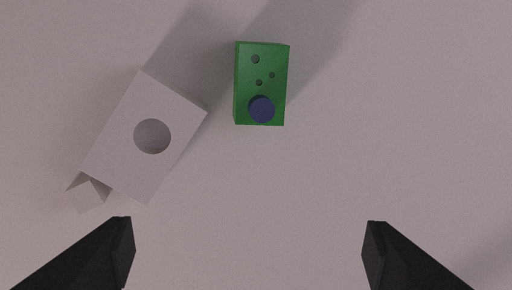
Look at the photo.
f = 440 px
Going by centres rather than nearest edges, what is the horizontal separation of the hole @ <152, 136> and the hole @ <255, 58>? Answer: 0.135 meters.
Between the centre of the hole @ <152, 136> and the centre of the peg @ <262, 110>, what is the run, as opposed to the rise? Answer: 0.118 meters.
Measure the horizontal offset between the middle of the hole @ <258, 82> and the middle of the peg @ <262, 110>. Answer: 0.026 meters.
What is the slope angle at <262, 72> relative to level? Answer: 0°.
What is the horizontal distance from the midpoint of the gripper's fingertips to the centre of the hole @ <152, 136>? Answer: 0.088 meters.
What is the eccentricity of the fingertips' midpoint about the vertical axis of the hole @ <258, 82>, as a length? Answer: 0.041 meters.
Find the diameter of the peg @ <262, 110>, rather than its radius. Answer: 0.026 meters.
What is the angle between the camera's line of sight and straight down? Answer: 17°.
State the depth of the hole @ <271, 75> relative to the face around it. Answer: 0.005 meters.
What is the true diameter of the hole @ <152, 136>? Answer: 0.039 meters.
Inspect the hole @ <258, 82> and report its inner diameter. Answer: 0.007 meters.
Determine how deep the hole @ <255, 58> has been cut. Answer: 0.008 meters.
